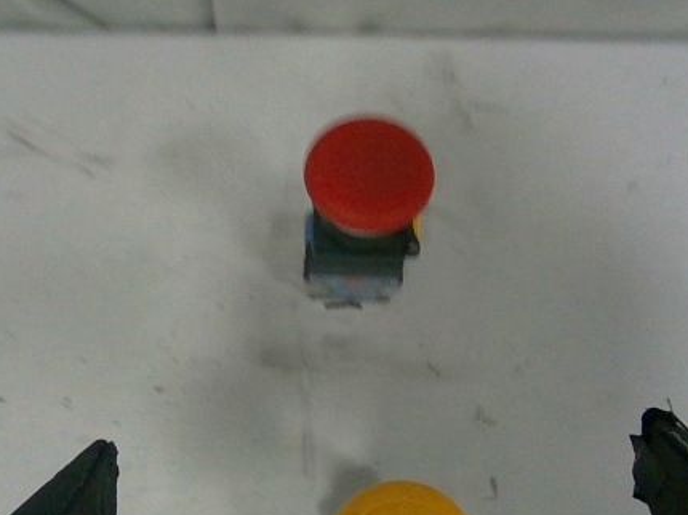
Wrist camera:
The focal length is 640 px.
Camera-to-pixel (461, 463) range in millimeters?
229 millimeters

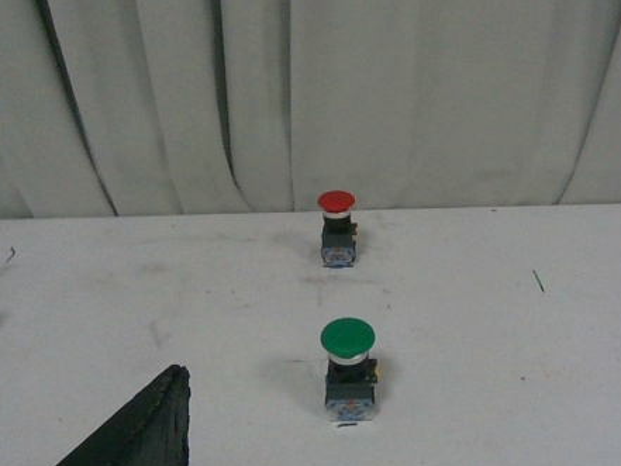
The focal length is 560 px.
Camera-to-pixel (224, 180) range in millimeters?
687 millimeters

